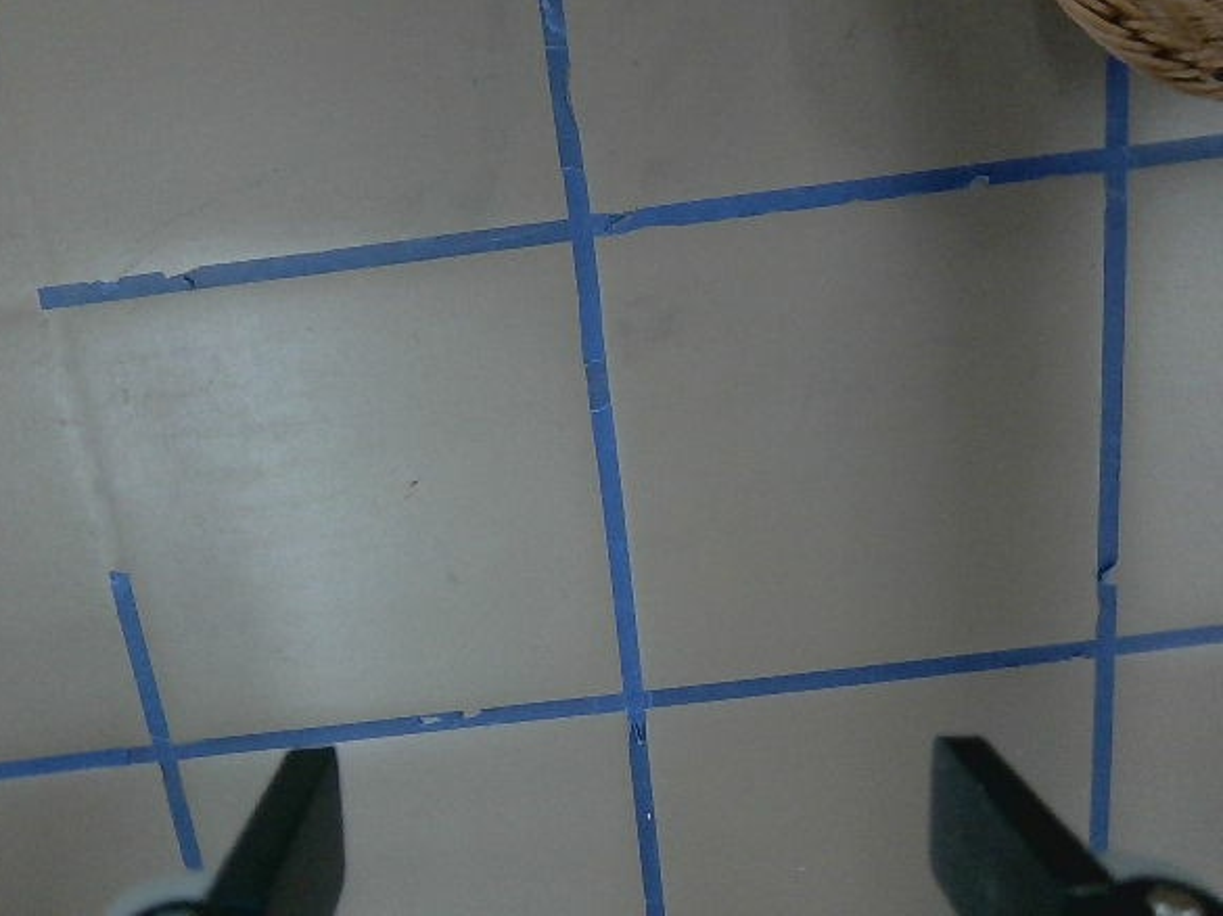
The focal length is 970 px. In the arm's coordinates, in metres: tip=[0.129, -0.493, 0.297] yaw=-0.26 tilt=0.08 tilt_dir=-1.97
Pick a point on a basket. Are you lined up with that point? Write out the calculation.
Basket: pixel (1169, 21)
Spot straight below the gripper: (592, 415)
Error right in the image ≈ 0.209 m
Error up in the image ≈ 0.155 m
Image right, in the arm's axes = (cos(yaw), sin(yaw)) = (cos(-0.26), sin(-0.26)) = (0.966, -0.257)
Image up, in the arm's axes = (-sin(yaw), cos(yaw)) = (0.257, 0.966)
Move = error right · image right + error up · image up = 0.209 · (0.966, -0.257) + 0.155 · (0.257, 0.966) = (0.242, 0.096) m
Goal = tip + move = (0.129, -0.493) + (0.242, 0.096) = (0.371, -0.397) m
Distance to move = √(0.242² + 0.096²) = 0.260 m
Lined up (within 0.02 m)? 0.260 ≥ 0.02, so no
